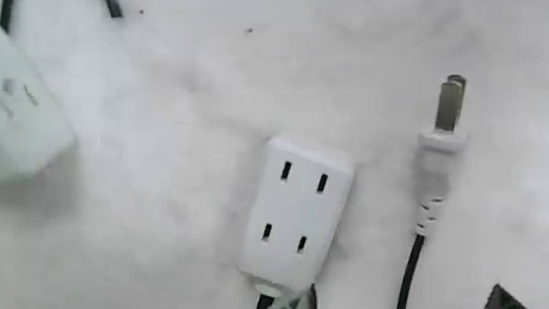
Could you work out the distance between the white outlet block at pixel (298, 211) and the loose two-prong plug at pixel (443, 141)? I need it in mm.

55

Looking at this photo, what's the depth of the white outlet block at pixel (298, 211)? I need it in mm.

176

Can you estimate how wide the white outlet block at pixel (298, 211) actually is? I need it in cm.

2.9

